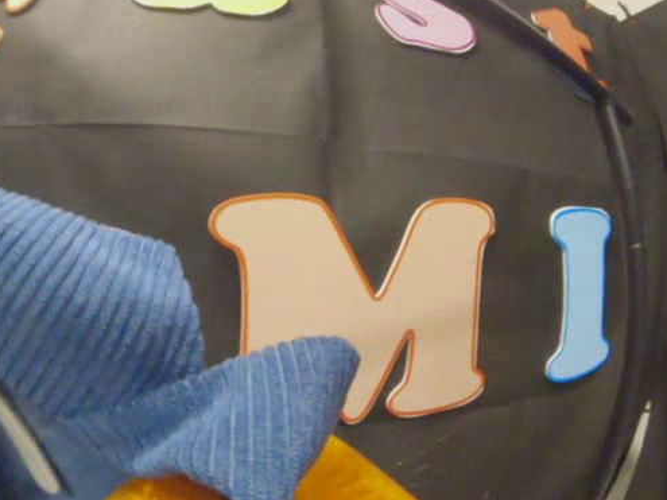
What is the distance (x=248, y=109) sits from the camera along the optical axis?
17.94 inches

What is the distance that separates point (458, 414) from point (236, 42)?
0.604 metres

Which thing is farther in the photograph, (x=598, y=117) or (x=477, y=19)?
(x=598, y=117)

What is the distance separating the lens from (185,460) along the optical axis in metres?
0.089

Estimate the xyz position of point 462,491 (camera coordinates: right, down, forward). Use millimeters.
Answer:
(195, 372, 489)

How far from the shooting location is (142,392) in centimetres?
11.6

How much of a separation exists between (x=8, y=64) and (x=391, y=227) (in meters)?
0.524

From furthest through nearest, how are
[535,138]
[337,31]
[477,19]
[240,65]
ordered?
[535,138], [337,31], [240,65], [477,19]

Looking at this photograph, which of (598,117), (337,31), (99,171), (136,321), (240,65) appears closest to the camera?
(136,321)

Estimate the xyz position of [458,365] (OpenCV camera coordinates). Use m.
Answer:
(0.159, 0.160, 0.500)

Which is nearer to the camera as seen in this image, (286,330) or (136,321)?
(136,321)

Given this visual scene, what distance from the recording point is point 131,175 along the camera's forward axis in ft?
1.306

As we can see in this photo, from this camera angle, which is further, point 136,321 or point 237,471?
point 136,321

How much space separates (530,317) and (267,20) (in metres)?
0.577

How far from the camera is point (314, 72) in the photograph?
19.78 inches

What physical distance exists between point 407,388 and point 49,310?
1.455 ft

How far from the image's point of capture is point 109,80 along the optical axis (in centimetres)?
40.9

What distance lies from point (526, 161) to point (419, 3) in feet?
1.139

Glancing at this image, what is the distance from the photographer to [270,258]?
424mm

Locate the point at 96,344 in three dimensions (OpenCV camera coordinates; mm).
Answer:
(-67, 32, 107)

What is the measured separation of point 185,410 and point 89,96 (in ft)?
1.456

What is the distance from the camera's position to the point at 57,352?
0.101 meters

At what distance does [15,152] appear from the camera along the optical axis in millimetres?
359
